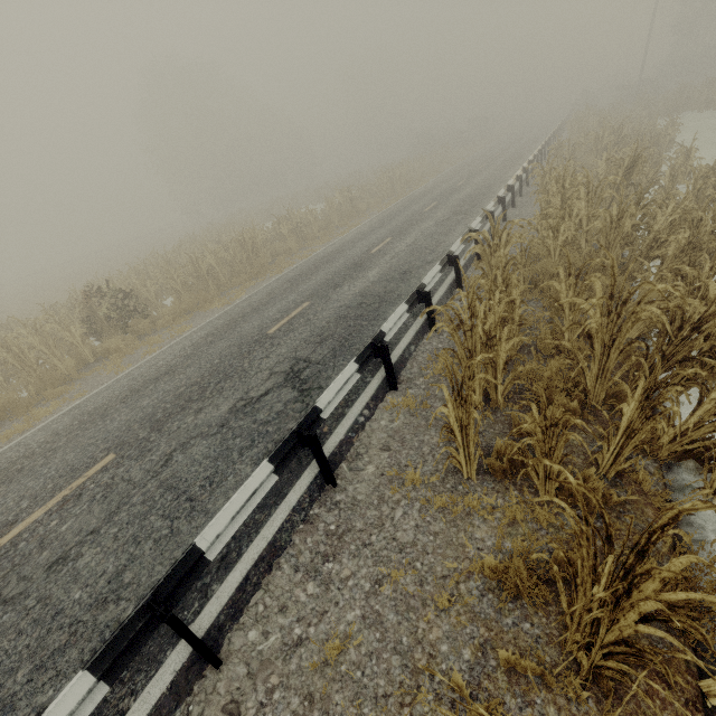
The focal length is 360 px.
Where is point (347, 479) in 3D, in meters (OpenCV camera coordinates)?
(-0.14, 1.56, 4.60)

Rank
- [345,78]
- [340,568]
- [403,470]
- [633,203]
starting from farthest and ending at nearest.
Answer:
[345,78], [633,203], [403,470], [340,568]

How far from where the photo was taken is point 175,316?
12.8 metres

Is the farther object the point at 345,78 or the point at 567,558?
the point at 345,78

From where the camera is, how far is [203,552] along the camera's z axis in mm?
3240

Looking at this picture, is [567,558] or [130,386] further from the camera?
[130,386]

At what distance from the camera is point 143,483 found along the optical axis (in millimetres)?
5176

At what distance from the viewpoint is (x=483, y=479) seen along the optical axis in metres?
4.12

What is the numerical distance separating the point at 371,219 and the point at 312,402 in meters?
15.7

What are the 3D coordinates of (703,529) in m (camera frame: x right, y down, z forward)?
(3.33, 1.66, 3.45)

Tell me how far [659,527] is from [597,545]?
1.97 m

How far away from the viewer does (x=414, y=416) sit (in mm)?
5332

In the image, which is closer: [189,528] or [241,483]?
[189,528]

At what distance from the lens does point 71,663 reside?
3.32 m

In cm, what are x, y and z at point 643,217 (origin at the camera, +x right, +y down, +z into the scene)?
(607, -298, 760)

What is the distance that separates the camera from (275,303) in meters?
10.8

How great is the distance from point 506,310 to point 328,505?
3.73m

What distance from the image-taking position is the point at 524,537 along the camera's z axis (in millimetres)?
3432

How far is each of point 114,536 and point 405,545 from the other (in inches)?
143

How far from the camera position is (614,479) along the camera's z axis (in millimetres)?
3771

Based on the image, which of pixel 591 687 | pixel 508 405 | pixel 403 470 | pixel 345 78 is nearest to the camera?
pixel 591 687

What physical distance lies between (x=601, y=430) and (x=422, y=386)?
8.58 feet
